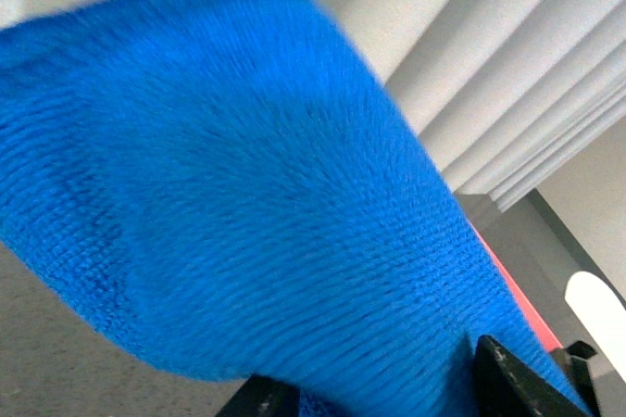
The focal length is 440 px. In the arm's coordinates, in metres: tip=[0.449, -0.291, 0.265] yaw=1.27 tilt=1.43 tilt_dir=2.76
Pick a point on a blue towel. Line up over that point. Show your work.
Blue towel: at (214, 182)
Where the gripper would land: (380, 351)
Offset right in the picture: about -0.048 m
Offset up in the picture: about 0.011 m
Picture right, in the arm's axes = (cos(yaw), sin(yaw)) = (cos(1.27), sin(1.27)) = (0.296, 0.955)
Picture up, in the arm's axes = (-sin(yaw), cos(yaw)) = (-0.955, 0.296)
Move = offset right * picture right + offset up * picture up = -0.048 * (0.296, 0.955) + 0.011 * (-0.955, 0.296) = (-0.025, -0.043) m
New position = tip + move = (0.449, -0.291) + (-0.025, -0.043) = (0.424, -0.334) m
Distance to move = sqrt((-0.025)^2 + (-0.043)^2) = 0.050 m
Lined up already (within 0.02 m)? 0.050 >= 0.02, so no
